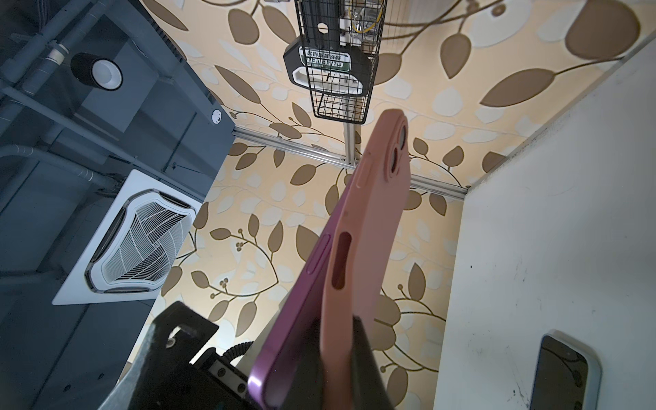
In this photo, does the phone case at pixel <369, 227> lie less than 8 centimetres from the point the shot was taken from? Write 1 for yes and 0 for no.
0
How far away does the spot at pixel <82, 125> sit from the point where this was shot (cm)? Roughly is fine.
around 153 centimetres
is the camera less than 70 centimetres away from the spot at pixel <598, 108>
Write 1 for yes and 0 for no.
1
